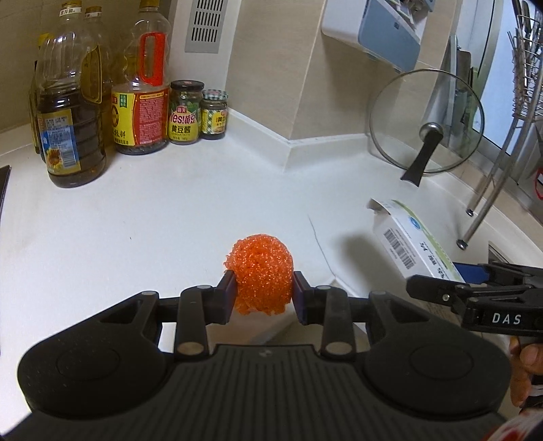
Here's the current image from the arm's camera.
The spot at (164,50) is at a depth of 33 centimetres.
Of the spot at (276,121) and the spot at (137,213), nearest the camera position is the spot at (137,213).
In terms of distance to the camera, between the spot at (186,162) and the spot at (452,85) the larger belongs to the spot at (452,85).
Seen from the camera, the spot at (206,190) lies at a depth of 37 centimetres.
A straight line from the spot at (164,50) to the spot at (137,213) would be 27 centimetres long.
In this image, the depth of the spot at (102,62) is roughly 31 centimetres.
